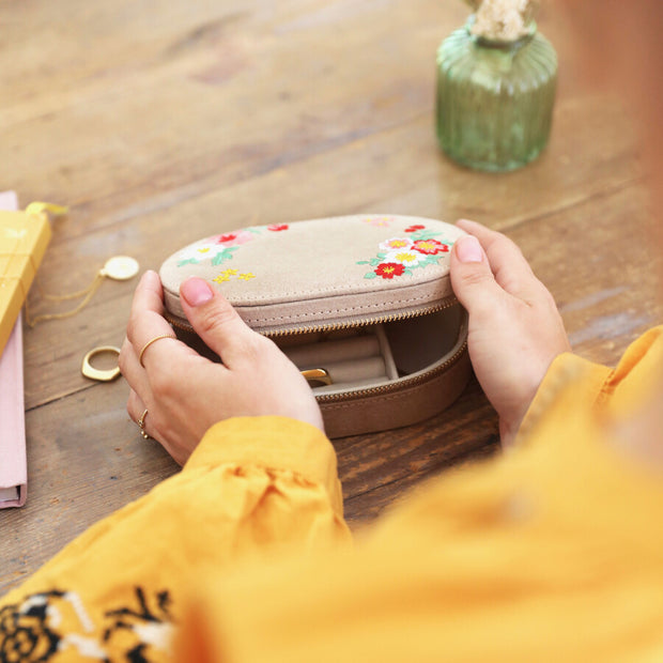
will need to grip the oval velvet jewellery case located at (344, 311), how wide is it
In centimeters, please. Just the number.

16.6

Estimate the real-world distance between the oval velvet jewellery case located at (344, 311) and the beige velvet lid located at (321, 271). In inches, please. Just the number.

1.1

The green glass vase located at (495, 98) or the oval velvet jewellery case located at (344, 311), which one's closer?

oval velvet jewellery case

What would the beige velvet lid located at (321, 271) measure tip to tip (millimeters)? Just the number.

153

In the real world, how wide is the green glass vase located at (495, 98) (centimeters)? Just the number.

7.9

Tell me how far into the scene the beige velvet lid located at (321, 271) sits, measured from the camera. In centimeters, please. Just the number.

66.9

